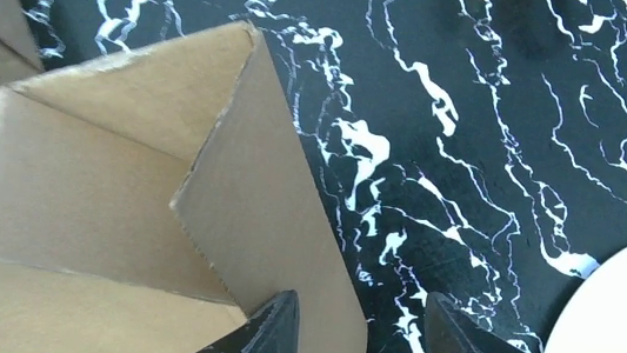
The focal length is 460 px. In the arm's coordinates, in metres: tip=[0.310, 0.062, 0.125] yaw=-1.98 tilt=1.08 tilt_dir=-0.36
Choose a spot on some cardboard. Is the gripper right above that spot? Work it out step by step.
Cardboard: at (12, 59)
Where the gripper would land: (383, 320)
Offset right in the picture ≈ -0.222 m
Offset up in the picture ≈ 0.158 m
Picture right, in the arm's axes = (cos(yaw), sin(yaw)) = (cos(-1.98), sin(-1.98)) = (-0.398, -0.917)
Picture up, in the arm's axes = (-sin(yaw), cos(yaw)) = (0.917, -0.398)
Move = offset right · picture right + offset up · picture up = -0.222 · (-0.398, -0.917) + 0.158 · (0.917, -0.398) = (0.233, 0.141) m
Target = tip + move = (0.310, 0.062) + (0.233, 0.141) = (0.543, 0.203) m
Distance to move = √(0.233² + 0.141²) = 0.272 m
Lined up (within 0.02 m)? 0.272 ≥ 0.02, so no
